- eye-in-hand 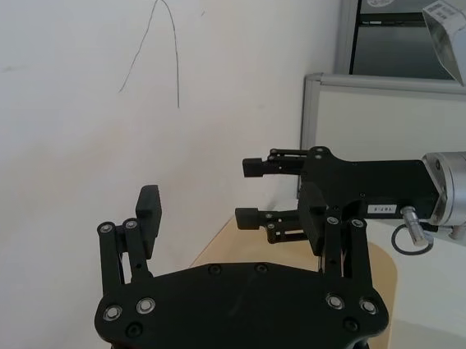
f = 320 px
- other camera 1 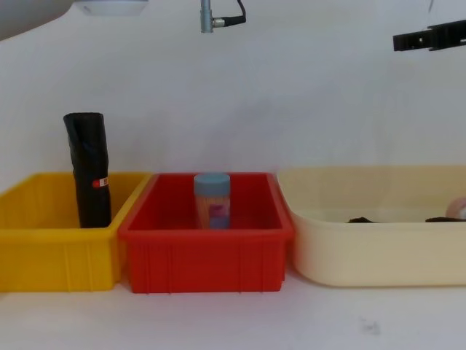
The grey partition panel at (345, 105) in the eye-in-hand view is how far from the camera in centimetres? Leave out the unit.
67.7

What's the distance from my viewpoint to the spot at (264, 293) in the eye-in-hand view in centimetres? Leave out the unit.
11.9

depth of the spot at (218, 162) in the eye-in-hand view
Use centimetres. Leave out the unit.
44.8

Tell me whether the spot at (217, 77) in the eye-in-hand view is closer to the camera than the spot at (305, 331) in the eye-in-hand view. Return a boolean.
false

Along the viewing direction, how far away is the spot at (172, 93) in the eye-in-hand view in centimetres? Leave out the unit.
31.7

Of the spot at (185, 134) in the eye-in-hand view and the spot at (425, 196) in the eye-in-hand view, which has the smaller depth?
spot at (425, 196) in the eye-in-hand view

